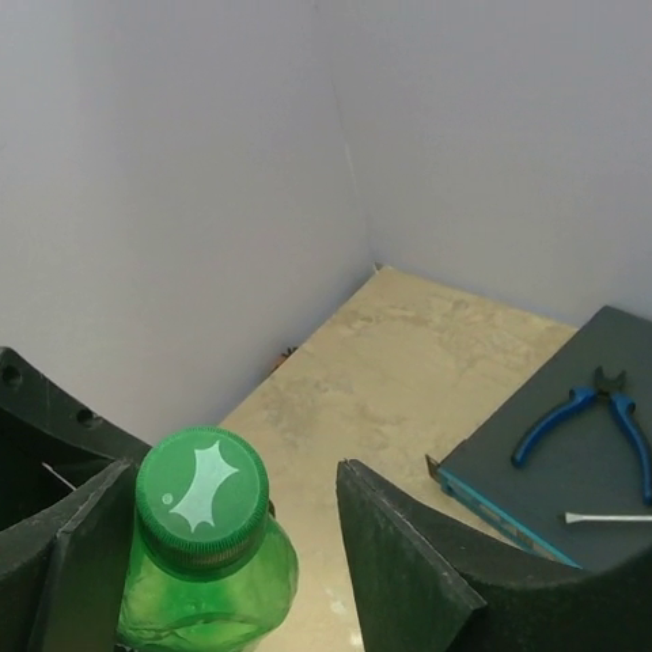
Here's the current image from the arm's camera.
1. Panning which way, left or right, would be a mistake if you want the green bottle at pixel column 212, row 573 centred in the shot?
right
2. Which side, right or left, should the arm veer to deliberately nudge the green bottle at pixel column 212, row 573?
left
